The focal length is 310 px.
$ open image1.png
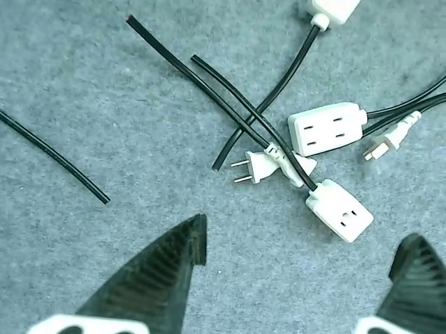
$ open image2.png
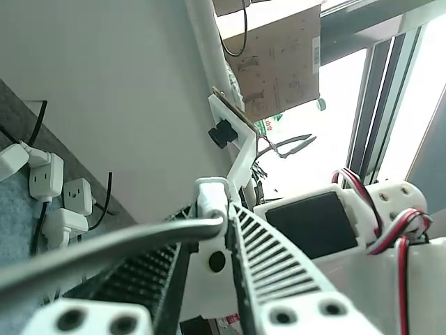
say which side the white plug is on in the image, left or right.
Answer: left
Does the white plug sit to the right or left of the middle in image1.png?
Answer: right
